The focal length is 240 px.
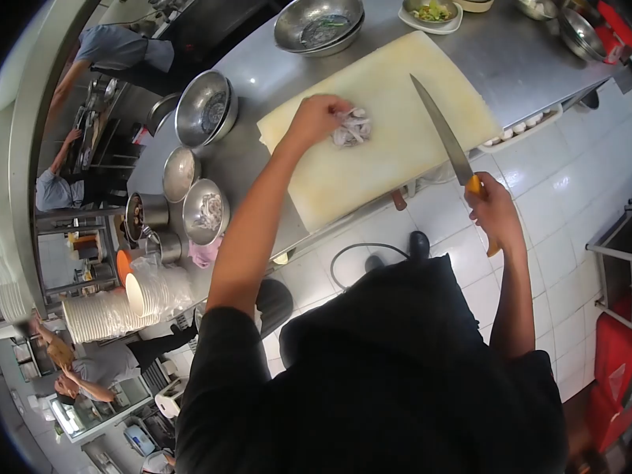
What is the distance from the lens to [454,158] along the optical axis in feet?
1.194

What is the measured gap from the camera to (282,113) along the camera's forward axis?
0.501 metres

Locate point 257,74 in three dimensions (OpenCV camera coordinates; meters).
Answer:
(-0.172, -0.460, 0.560)

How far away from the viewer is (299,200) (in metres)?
0.484

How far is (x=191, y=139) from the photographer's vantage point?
23.73 inches

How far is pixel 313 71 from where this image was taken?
507 millimetres

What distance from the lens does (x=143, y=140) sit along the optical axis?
1669 millimetres

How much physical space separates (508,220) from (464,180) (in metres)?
0.125

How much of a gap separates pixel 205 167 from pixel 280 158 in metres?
0.439

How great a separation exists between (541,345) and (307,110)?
155.1cm

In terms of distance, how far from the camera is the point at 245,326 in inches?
10.74

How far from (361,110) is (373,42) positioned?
0.806 ft

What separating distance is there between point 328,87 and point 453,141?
0.292 metres

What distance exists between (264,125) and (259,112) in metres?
0.099

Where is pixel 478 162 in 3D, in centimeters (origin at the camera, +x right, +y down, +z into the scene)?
(84.3, -39.6, 102.1)

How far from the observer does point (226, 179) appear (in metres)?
0.662

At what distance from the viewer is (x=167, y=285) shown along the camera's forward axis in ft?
1.991

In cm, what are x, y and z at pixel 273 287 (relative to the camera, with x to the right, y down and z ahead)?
(-27.3, 32.3, 151.2)
